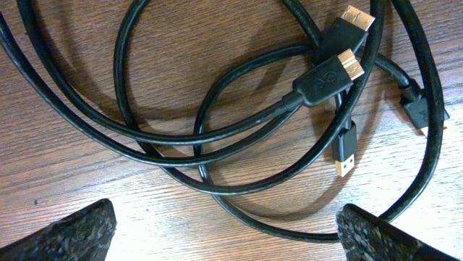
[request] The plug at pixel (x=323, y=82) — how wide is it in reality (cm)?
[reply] 1.5 cm
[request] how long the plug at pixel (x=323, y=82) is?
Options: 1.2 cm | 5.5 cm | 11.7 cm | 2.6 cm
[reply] 2.6 cm
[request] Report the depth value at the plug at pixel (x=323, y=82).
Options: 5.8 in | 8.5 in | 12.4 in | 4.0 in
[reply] 4.0 in
